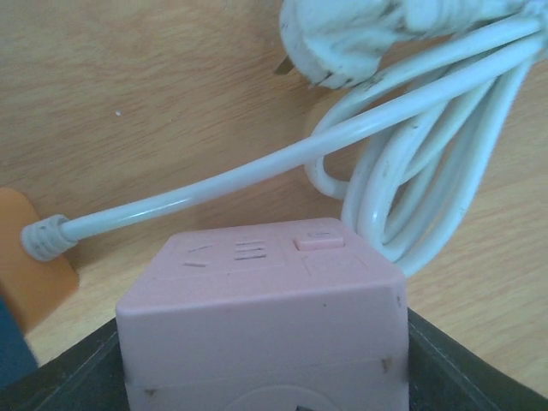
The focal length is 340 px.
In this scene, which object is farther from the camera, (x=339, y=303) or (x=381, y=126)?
(x=381, y=126)

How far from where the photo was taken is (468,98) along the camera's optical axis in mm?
107

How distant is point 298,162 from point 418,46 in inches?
2.83

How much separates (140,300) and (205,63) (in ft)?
0.294

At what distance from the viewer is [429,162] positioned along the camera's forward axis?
12.2cm

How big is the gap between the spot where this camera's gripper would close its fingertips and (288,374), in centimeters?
2.8

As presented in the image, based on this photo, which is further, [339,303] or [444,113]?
[444,113]

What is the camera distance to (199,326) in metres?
0.065

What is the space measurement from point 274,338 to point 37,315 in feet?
0.277

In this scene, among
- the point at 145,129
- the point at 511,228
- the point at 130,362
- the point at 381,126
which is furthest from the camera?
the point at 511,228

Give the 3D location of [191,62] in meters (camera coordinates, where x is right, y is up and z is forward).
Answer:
(-0.029, 0.051, 0.122)

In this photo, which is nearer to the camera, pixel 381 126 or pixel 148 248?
pixel 381 126

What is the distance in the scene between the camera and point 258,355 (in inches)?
2.61

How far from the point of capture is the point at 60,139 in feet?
0.398

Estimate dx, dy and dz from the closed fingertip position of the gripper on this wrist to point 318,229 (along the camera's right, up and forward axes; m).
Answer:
(0.014, 0.026, 0.012)

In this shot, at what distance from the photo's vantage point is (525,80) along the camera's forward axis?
0.444 feet

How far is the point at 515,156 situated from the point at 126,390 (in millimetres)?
161

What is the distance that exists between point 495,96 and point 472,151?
0.062 feet

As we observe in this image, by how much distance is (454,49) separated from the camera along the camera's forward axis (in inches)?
3.85

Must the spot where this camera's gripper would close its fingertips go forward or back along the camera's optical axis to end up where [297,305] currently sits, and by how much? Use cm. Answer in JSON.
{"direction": "back", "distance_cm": 2.9}

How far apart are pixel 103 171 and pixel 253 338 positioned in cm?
9.1

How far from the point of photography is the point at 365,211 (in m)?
0.111

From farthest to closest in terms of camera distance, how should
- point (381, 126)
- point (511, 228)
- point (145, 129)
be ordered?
point (511, 228)
point (145, 129)
point (381, 126)

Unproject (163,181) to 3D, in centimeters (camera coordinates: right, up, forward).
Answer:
(-4.0, 0.8, 12.7)

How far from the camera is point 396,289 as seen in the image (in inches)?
2.70

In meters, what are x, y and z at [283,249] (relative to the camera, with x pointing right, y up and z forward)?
(0.003, -0.013, 0.092)

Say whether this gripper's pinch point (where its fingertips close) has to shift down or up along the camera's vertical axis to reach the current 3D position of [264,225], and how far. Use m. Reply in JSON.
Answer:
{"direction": "up", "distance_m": 0.026}
